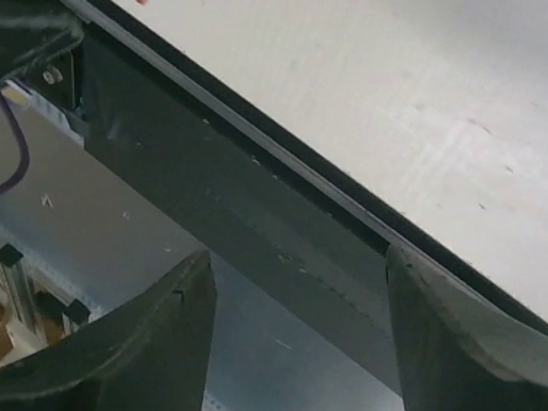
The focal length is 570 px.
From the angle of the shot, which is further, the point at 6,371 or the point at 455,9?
the point at 455,9

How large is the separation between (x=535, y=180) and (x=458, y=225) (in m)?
0.054

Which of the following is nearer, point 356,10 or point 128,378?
point 128,378

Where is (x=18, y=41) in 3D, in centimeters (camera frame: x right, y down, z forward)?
(-7.4, -4.8, 16.7)

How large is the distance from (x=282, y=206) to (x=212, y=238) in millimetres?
97

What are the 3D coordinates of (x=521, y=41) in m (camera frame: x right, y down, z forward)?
(0.092, -0.061, 0.204)

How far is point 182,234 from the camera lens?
1.527 feet

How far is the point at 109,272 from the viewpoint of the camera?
630 millimetres

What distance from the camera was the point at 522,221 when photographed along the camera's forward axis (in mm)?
259

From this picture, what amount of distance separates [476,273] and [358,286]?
0.286 feet

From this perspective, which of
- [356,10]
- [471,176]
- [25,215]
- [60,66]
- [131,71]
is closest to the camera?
[356,10]

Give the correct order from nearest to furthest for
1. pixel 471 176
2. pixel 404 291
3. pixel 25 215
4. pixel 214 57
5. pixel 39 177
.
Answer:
pixel 404 291, pixel 471 176, pixel 214 57, pixel 39 177, pixel 25 215

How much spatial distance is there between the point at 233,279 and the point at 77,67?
198 millimetres

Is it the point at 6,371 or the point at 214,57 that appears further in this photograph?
the point at 214,57

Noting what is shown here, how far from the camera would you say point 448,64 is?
229 millimetres

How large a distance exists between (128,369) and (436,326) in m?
0.049

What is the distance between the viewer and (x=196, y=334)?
124 mm

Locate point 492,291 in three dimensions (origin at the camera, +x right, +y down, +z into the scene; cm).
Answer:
(11.9, 4.7, 30.4)

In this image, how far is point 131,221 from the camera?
0.506m

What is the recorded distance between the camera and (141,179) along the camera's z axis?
44.1 centimetres

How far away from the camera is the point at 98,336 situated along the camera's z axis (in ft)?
0.300

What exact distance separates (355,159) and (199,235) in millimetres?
186

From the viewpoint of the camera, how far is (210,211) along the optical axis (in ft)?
1.354
